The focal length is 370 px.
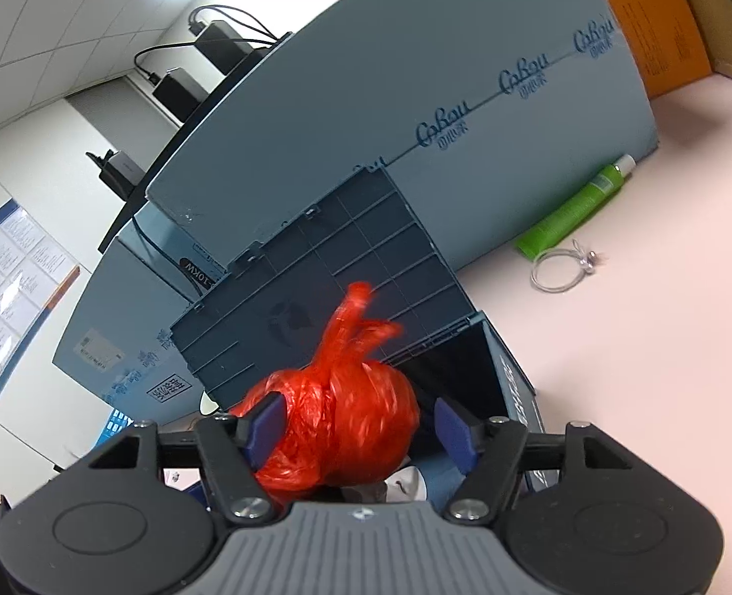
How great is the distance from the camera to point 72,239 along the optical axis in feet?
6.073

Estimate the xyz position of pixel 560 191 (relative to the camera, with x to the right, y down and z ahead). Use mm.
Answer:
(184, -101, 308)

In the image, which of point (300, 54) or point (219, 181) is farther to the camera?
point (219, 181)

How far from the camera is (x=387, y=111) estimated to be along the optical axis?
270 millimetres

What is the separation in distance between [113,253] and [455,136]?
14.55 inches

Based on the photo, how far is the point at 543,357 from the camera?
0.244m

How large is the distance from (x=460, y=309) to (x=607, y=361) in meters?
0.117

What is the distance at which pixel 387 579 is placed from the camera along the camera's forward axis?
0.040 meters

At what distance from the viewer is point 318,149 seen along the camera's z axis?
289 mm

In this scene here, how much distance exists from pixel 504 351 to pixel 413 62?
0.220 metres

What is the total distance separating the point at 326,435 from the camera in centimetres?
12.5

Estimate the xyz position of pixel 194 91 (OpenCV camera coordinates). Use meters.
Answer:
(-0.197, -0.242, 0.352)

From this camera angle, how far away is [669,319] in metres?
0.188

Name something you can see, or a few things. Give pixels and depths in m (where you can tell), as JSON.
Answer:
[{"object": "green tube", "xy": [571, 213], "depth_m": 0.295}, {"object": "wire ring", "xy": [556, 268]}]

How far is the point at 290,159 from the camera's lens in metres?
0.294

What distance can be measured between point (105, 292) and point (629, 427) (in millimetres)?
540

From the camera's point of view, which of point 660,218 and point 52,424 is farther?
point 52,424

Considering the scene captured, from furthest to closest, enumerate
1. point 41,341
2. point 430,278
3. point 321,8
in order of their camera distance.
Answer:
point 321,8 → point 41,341 → point 430,278
